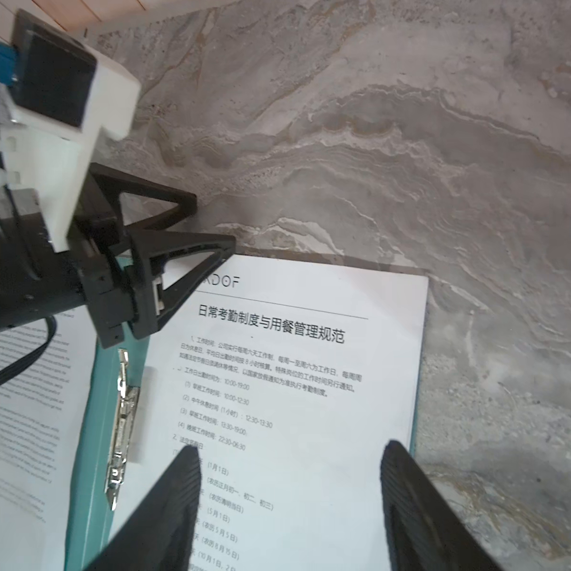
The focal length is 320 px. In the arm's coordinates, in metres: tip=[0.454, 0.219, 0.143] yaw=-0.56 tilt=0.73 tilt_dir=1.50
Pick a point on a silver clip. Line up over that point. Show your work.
Silver clip: pixel (129, 393)
Where the gripper would land: (353, 393)
Error right in the image ≈ -0.190 m
Error up in the image ≈ -0.009 m
Image right, in the arm's axes = (cos(yaw), sin(yaw)) = (cos(-0.56), sin(-0.56)) = (0.847, -0.531)
Image up, in the arm's axes = (-sin(yaw), cos(yaw)) = (0.531, 0.847)
Move = error right × image right + error up × image up = -0.190 × (0.847, -0.531) + (-0.009) × (0.531, 0.847) = (-0.166, 0.093) m
Target = tip + move = (0.454, 0.219) + (-0.166, 0.093) = (0.288, 0.312) m
Distance to move = √((-0.166)² + 0.093²) = 0.190 m
Lined up to begin with (within 0.02 m)? 0.190 ≥ 0.02, so no
